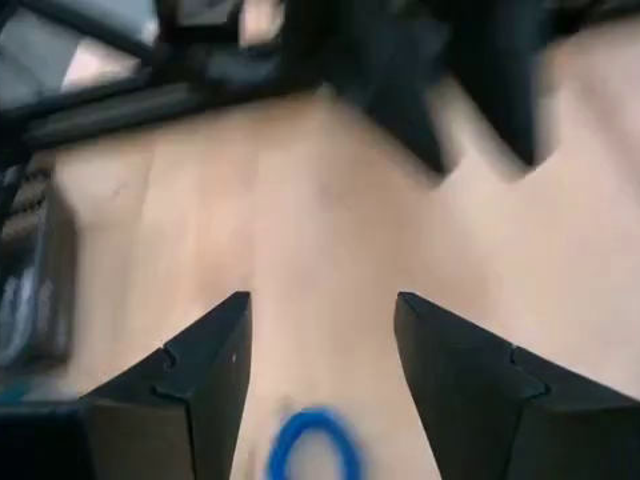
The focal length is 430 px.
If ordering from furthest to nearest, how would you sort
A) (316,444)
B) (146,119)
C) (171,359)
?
(146,119) → (316,444) → (171,359)

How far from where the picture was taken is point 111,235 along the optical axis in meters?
0.329

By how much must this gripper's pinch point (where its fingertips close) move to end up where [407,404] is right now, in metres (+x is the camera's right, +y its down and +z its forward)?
(0.042, 0.066, 0.116)

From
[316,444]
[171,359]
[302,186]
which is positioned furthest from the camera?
[302,186]

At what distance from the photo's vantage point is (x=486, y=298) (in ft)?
0.816

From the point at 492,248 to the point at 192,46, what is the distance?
288mm

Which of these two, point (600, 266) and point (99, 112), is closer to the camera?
point (600, 266)

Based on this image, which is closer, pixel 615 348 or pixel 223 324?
pixel 223 324

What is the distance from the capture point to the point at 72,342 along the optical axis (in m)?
0.280

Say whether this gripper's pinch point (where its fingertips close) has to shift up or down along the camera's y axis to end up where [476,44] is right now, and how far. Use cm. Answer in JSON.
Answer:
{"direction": "up", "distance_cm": 8.2}

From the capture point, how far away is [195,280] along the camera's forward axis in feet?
0.956

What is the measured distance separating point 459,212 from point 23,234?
1.114 ft

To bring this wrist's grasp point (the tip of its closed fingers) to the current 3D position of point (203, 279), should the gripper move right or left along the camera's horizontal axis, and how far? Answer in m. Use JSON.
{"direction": "left", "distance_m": 0.082}

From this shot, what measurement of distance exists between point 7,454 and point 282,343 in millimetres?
227

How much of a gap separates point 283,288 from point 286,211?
6.2cm

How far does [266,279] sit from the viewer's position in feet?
0.925

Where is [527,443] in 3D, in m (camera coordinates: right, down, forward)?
(0.028, 0.028, 0.061)

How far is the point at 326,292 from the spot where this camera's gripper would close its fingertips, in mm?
160

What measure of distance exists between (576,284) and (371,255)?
0.370 ft

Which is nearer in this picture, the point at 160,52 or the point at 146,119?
the point at 160,52

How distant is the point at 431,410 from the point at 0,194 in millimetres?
376

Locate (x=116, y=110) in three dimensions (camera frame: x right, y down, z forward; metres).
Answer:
(-0.190, -0.121, 0.390)

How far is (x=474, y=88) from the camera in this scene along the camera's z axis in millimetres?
151

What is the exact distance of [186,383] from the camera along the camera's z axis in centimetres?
6.1

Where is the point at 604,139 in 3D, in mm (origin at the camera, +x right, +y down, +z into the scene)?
(184, -65, 292)

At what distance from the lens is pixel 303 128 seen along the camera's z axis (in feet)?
1.156

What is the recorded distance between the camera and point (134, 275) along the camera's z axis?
0.304 metres
